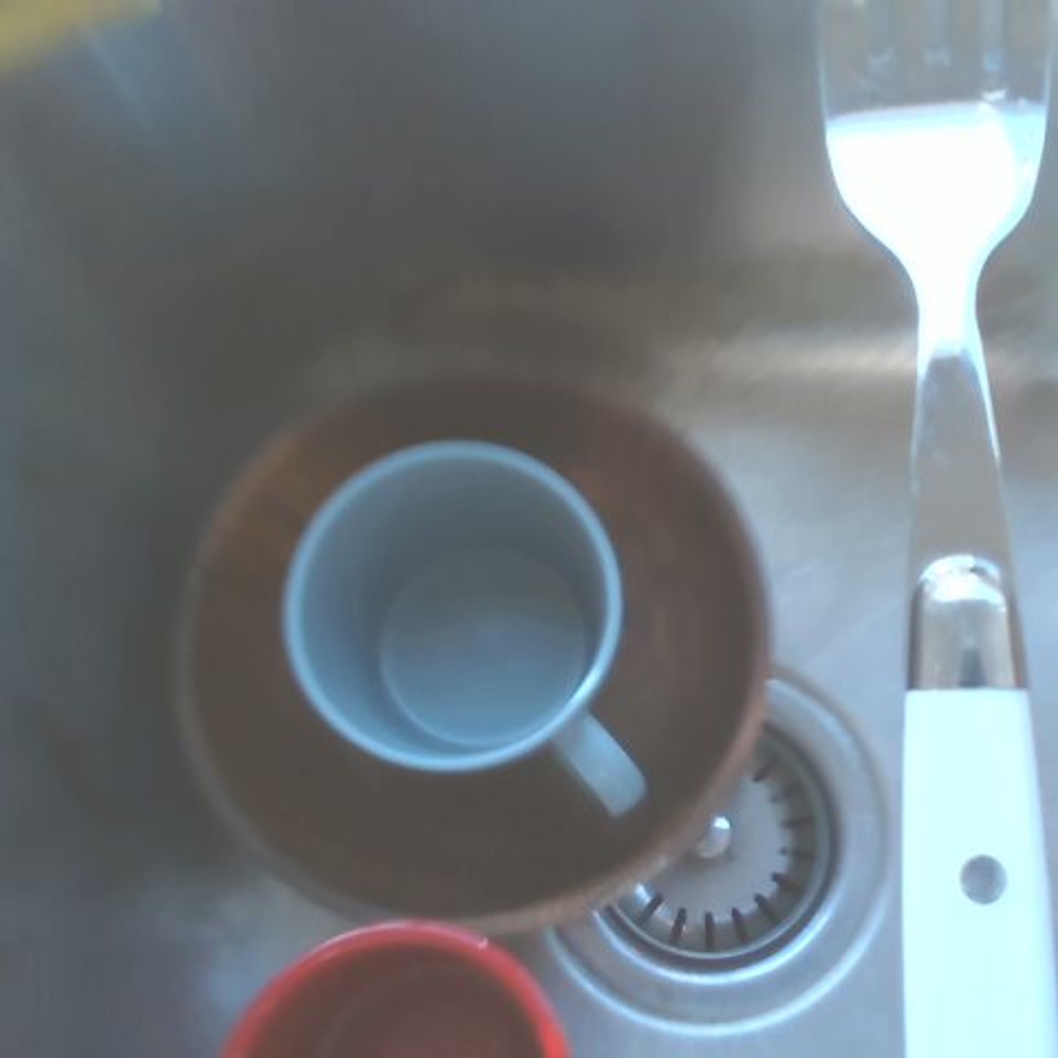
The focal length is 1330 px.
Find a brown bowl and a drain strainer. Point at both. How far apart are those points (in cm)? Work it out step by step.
Brown bowl: at (508, 847), depth: about 43.1 cm
Drain strainer: at (728, 904), depth: about 46.1 cm
Gap across the image: about 7.6 cm
Depth gap = 46.1 - 43.1 = 3.0 cm
Straight-line distance = sqrt(gap across the image^2 + depth gap^2) = sqrt(7.6^2 + 3.0^2) = 8.2 cm
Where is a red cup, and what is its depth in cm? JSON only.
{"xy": [393, 990], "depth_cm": 42.1}
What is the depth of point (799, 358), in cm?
52.4
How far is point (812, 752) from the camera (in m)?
0.473
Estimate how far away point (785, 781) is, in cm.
47.2
